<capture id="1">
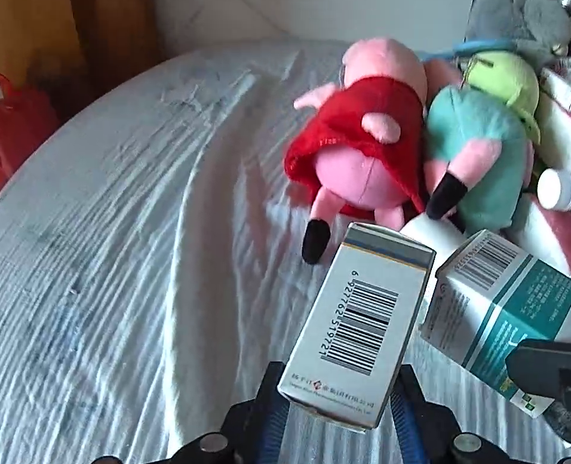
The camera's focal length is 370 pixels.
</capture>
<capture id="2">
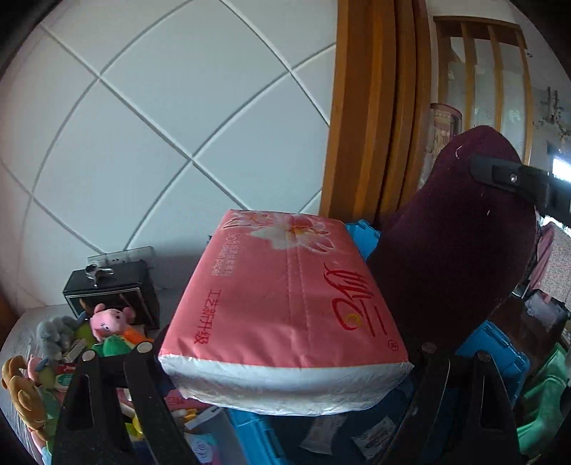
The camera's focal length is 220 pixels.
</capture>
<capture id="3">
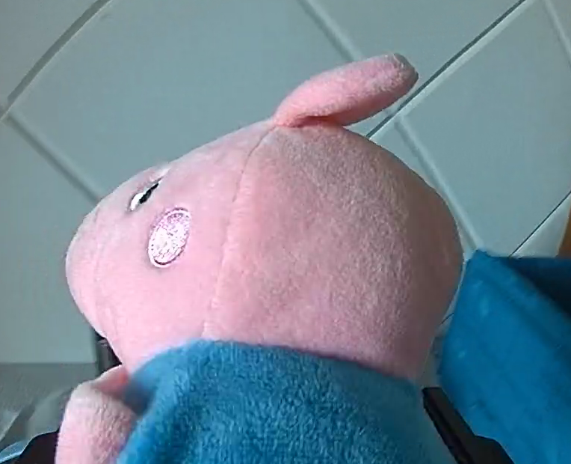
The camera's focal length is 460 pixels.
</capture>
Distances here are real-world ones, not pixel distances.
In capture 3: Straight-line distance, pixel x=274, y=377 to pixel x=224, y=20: 0.65 metres.
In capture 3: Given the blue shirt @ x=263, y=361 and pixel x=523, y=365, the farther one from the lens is pixel x=523, y=365.
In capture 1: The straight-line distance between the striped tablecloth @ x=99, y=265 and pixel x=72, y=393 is 0.11 metres.
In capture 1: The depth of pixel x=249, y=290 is 0.25 metres.
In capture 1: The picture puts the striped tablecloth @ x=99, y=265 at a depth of 0.27 metres.
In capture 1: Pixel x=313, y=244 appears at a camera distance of 0.24 metres.
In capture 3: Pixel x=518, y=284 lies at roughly 0.50 metres from the camera.
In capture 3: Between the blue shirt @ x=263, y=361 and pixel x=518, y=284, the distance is 0.51 metres.
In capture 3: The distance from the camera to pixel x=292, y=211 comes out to 0.09 metres.
